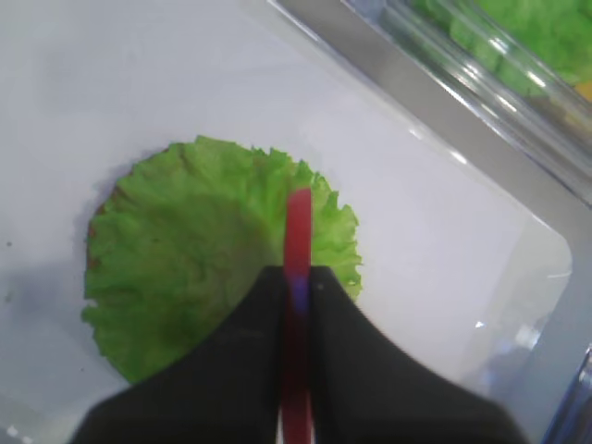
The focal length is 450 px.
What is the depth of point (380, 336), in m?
0.08
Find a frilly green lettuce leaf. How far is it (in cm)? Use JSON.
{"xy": [203, 259], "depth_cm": 19.2}
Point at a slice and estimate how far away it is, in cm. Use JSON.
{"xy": [298, 240], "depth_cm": 12.0}
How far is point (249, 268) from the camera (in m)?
0.20
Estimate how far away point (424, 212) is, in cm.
24.1
